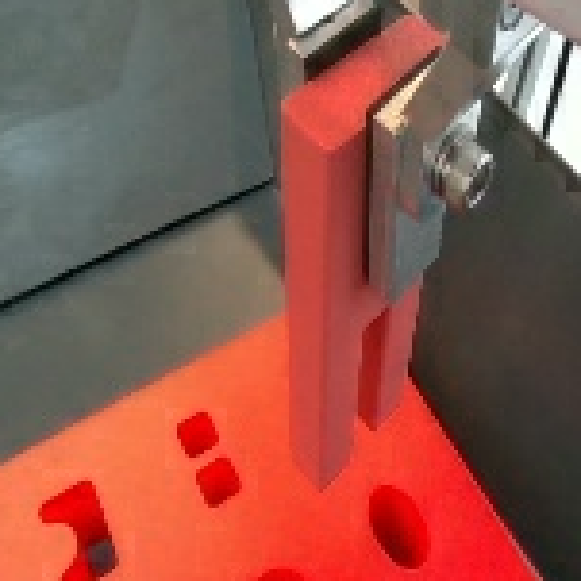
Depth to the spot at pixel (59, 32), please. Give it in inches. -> Its depth is about 17.5in.
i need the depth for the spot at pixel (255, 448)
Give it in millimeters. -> The depth is 319mm.
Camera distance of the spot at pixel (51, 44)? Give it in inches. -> 17.4in.
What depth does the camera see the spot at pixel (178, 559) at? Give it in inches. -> It's roughly 11.3in from the lens.
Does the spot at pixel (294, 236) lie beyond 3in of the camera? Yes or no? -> Yes
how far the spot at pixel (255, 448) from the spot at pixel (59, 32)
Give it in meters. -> Approximately 0.274m.
